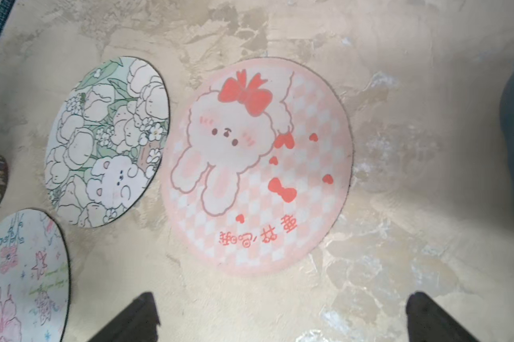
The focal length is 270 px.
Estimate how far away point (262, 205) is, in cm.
22.1
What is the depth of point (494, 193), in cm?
17.4
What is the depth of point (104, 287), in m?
0.256
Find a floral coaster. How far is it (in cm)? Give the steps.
Location: (108, 135)
Opposite edges: (84, 226), (128, 56)
Size in the image = √((128 - 84)² + (226 - 56)²) = 176 px
True size ≈ 18.3 cm
Depth = focal length × true size / size in the image = 270 × 18.3 / 176 = 28.1 cm
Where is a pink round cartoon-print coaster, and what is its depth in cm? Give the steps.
Location: (259, 148)
Opposite edges: (200, 257), (316, 75)
Size in the image = √((316 - 200)² + (257 - 75)²) = 216 px
True size ≈ 17.7 cm
Depth = focal length × true size / size in the image = 270 × 17.7 / 216 = 22.1 cm
